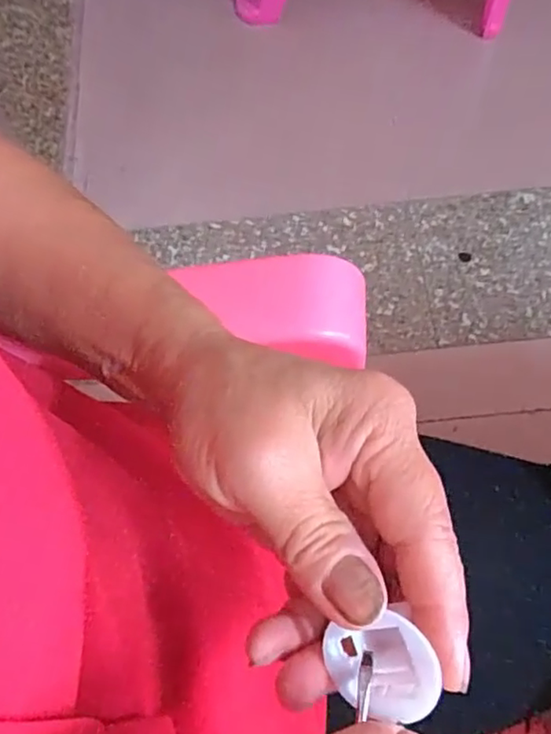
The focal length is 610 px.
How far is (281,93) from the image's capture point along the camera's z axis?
1.549m

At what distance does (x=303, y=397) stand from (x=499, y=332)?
2.340 feet

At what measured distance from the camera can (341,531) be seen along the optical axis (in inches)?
6.78

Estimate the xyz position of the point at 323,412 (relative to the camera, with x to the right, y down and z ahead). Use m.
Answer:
(0.014, 0.013, 0.178)

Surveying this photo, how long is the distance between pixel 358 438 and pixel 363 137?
157.5 cm

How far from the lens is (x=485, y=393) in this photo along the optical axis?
0.810 m

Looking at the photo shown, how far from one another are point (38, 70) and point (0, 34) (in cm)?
12.0

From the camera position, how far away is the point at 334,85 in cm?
148.7

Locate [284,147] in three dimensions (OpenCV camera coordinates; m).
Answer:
(0.025, -0.593, 1.662)

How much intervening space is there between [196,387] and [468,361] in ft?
2.243

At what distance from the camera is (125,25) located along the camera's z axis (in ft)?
4.653

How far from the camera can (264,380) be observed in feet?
0.593

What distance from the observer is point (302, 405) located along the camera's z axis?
17.7 cm

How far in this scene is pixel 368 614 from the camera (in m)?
0.158

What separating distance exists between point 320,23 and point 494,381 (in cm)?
101.0

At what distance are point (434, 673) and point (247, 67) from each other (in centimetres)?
159.9

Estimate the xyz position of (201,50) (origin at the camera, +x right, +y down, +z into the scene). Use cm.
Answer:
(-17.4, -74.2, 144.1)

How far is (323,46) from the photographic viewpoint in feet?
4.672
